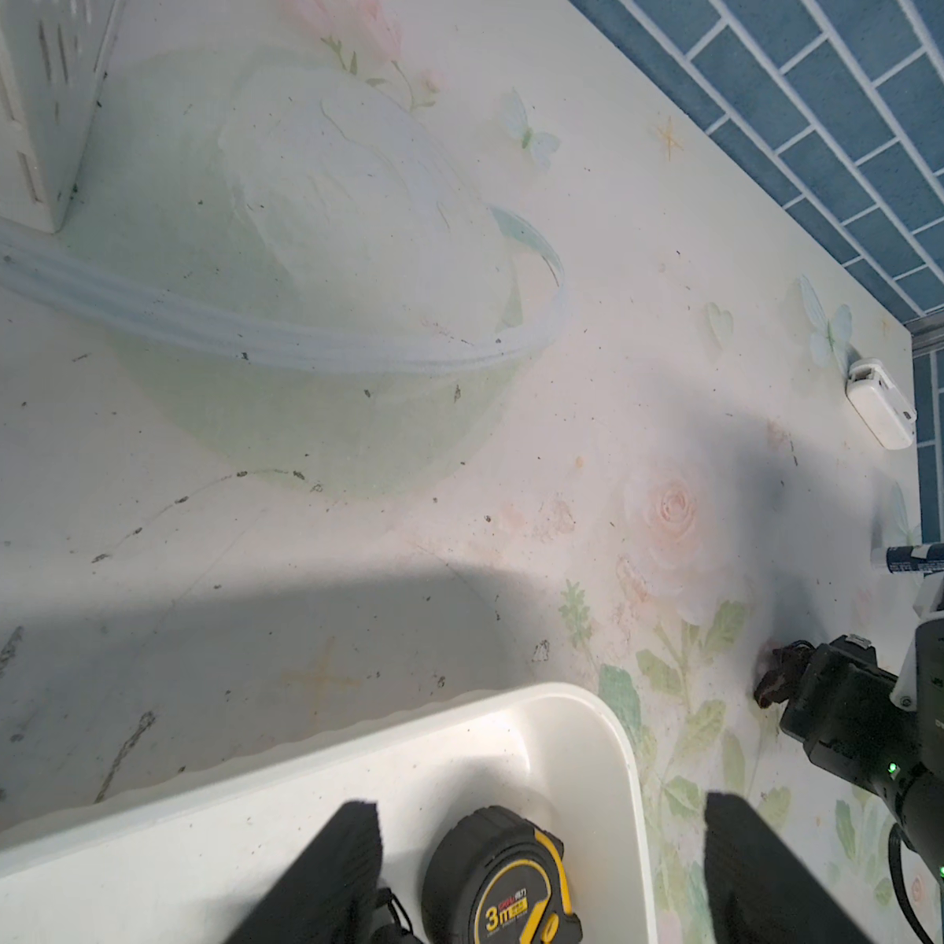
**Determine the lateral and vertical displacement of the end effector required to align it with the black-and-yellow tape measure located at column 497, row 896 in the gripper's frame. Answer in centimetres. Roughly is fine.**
Move the gripper 2cm left and 14cm down.

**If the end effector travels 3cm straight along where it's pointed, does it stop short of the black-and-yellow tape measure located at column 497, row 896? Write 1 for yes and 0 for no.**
1

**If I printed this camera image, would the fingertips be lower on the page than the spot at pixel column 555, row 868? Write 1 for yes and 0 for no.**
0.

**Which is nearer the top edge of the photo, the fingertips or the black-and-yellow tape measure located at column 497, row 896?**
The fingertips are nearer the top of the photo than the black-and-yellow tape measure located at column 497, row 896.

